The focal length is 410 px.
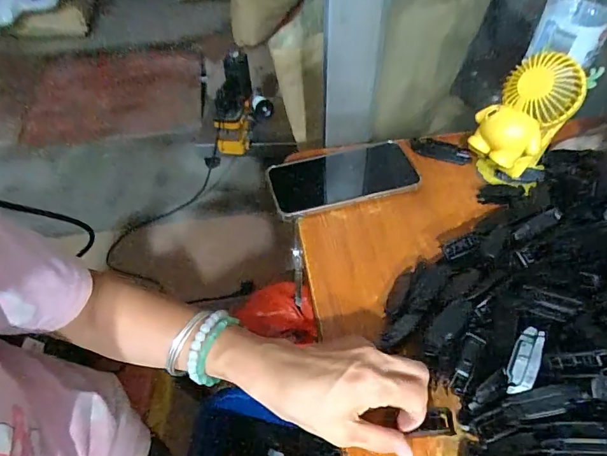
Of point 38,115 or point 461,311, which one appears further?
point 38,115

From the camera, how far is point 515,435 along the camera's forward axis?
274 millimetres

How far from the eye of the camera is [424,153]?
501 mm

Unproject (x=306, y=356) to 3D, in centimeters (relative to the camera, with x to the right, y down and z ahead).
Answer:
(0.3, 9.3, 29.2)

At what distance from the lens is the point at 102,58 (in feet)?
6.220

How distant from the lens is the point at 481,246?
38.5 cm

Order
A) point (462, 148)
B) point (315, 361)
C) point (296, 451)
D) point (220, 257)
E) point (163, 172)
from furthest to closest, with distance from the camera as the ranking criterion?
point (163, 172)
point (220, 257)
point (296, 451)
point (462, 148)
point (315, 361)

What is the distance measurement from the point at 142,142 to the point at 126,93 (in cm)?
47.2

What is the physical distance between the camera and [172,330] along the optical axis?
13.69 inches

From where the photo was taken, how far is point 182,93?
1775mm

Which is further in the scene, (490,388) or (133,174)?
(133,174)

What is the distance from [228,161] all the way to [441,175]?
1005 mm

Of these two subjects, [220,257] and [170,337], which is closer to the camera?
[170,337]

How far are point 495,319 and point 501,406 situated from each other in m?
0.069

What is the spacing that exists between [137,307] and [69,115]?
1.640m

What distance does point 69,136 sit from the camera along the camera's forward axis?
1.620m

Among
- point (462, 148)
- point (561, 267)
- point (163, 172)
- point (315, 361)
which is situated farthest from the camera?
point (163, 172)

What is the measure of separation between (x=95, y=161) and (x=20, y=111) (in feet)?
1.467

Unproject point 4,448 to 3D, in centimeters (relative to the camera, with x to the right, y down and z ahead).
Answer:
(-18.3, 13.5, 24.9)

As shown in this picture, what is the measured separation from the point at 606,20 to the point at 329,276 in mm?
376

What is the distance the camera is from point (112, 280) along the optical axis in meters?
0.358

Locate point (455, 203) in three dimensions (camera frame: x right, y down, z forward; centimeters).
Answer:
(17.2, -2.8, 45.8)

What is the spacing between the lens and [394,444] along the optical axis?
0.914ft
